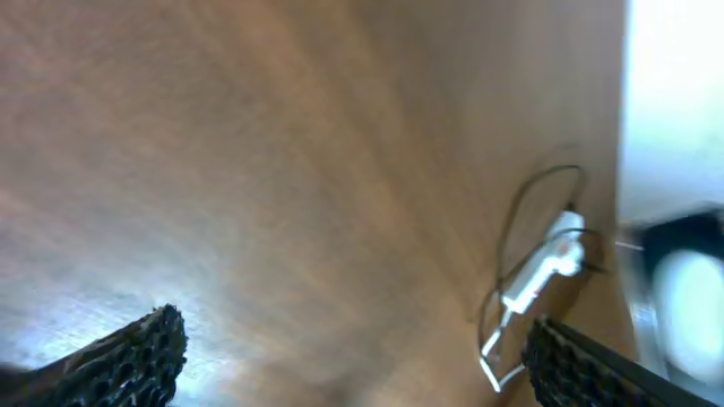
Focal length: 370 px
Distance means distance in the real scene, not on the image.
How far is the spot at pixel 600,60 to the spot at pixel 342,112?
approximately 46.5cm
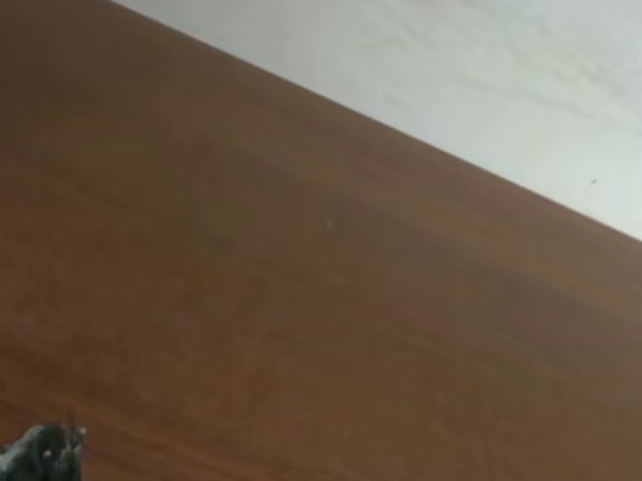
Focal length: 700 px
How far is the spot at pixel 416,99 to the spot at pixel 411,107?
approximately 0.9cm
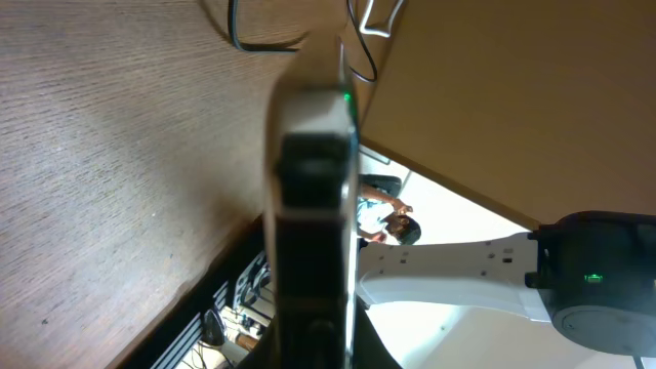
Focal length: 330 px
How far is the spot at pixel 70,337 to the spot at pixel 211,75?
approximately 19.0cm
